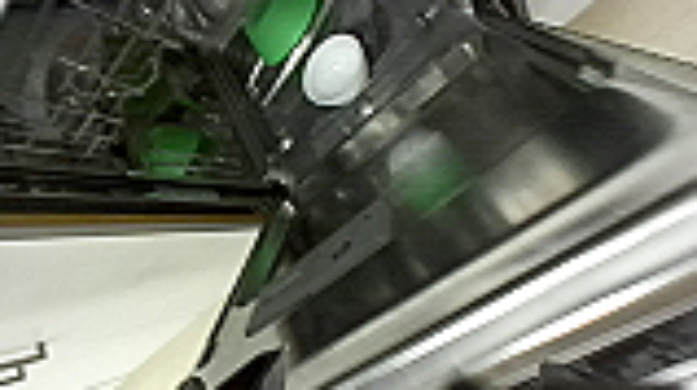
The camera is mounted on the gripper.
Between the surface at column 309, row 133 and the surface at column 633, row 186, what's the distance, in meters?
Around 0.618 m.

Find the depth of the surface at column 335, row 94. Report lengths in meters.
Around 0.741 m.

Find the depth of the surface at column 291, row 81. Report lengths in meters.
Around 0.808 m.

closest to cam between the surface at column 256, row 63 and the surface at column 633, row 186?
The surface at column 633, row 186.

Estimate the distance between the camera and the surface at column 300, row 19. Report lengths in meters.
Around 0.756 m.

Estimate how far from the lens the surface at column 309, row 133 is. Report lengths in meters.
Around 0.770 m.

Estimate the distance between the camera and the surface at column 585, row 238. Report lengths in meters.
Around 0.209 m.

Can you measure the surface at column 585, row 238 to the surface at column 256, row 63, in meters?
Around 0.764 m.

